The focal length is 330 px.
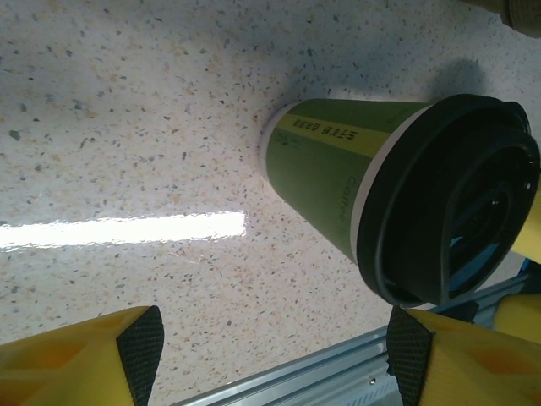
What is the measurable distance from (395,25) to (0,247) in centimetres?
26.3

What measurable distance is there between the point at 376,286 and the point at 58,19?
0.16 metres

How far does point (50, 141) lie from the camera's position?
143 mm

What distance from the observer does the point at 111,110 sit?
0.15 meters

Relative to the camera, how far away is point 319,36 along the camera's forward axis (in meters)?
0.20

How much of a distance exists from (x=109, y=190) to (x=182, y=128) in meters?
0.05

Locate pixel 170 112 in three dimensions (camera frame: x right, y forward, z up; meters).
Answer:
(-0.051, 0.166, 0.046)

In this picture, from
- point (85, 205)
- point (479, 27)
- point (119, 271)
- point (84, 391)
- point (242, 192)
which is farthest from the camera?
point (479, 27)

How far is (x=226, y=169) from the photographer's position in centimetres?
19.5

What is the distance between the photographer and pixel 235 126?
18.8cm

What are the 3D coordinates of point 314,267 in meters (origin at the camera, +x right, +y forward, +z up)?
(0.037, 0.272, -0.054)

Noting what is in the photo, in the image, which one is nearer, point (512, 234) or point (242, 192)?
point (512, 234)

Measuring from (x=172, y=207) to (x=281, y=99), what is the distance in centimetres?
9.0

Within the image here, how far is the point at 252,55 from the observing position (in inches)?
7.00

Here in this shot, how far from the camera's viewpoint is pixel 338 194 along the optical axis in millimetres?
130

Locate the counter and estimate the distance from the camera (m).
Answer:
(127, 127), 0.157 m

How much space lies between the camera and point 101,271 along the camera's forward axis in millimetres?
176

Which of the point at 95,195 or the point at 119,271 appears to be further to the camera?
the point at 119,271
